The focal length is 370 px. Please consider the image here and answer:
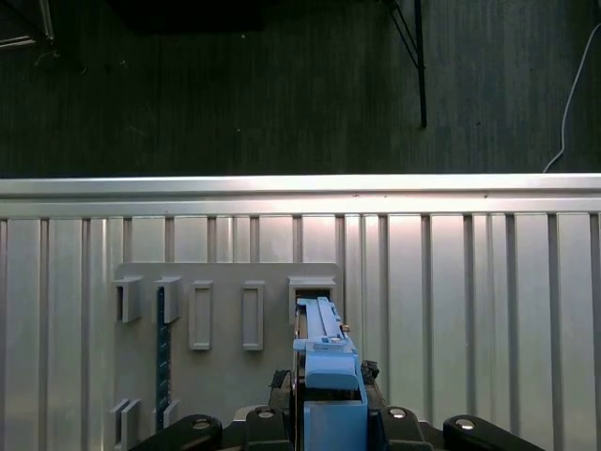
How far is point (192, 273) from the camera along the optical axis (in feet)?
1.102

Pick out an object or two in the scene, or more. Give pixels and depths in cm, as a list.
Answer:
- disk [324, 361]: 13.3 cm

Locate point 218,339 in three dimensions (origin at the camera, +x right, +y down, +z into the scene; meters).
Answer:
(-0.072, 0.098, 0.333)

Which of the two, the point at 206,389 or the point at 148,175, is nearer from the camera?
the point at 206,389

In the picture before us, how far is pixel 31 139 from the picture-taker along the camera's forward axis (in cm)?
117.8

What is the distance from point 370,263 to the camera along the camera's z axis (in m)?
0.345

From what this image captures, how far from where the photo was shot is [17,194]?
0.344m

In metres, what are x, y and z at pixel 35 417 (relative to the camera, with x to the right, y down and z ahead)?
(-0.243, 0.172, 0.339)

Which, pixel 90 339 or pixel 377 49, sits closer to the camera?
pixel 90 339

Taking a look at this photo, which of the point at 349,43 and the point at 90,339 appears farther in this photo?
the point at 349,43

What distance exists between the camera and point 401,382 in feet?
1.120

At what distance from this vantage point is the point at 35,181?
34.5 centimetres

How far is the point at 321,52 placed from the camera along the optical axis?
118.7 cm

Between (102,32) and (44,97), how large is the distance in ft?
0.919

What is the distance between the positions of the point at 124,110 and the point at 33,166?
0.342 m

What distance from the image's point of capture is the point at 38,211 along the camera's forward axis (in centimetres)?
34.4

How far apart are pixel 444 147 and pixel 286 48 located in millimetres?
596

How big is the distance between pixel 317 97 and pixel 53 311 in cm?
101.7
